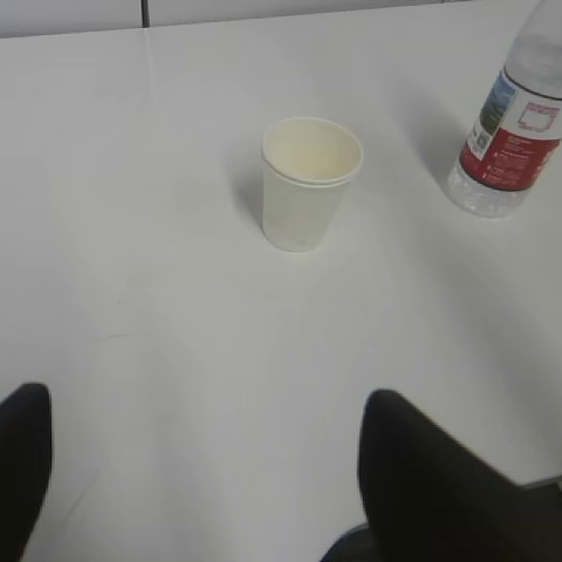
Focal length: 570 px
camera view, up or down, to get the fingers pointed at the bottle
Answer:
up
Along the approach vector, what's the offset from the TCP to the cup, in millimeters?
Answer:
277
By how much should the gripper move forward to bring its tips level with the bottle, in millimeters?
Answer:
327
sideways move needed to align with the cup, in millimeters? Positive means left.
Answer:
-66
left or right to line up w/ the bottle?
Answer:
right
